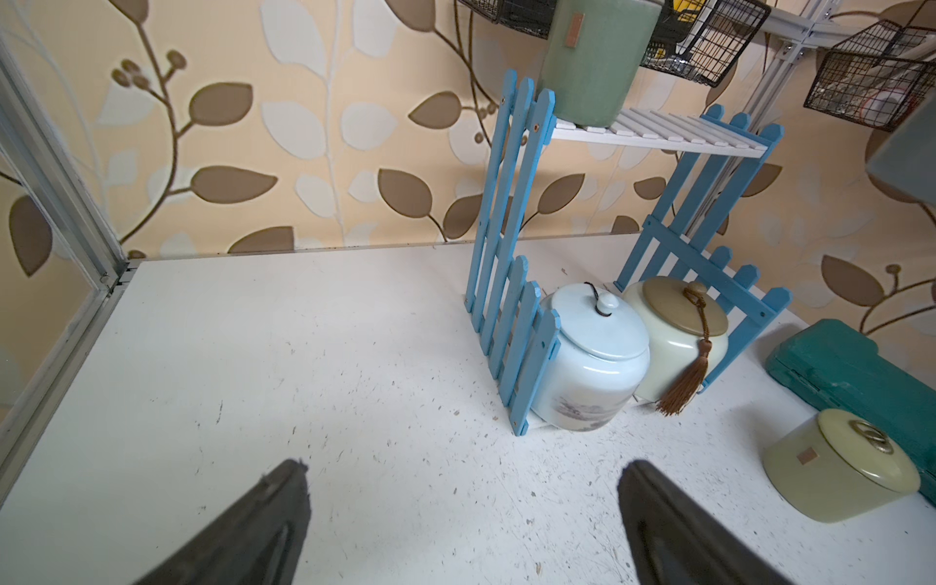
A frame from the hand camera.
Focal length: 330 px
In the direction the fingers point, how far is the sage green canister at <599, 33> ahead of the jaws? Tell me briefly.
9.1 inches forward.
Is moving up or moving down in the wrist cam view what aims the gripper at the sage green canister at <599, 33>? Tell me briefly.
Up, in the camera frame.
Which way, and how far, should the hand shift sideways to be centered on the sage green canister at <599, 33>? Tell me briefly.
Something like 3.8 inches to the right.
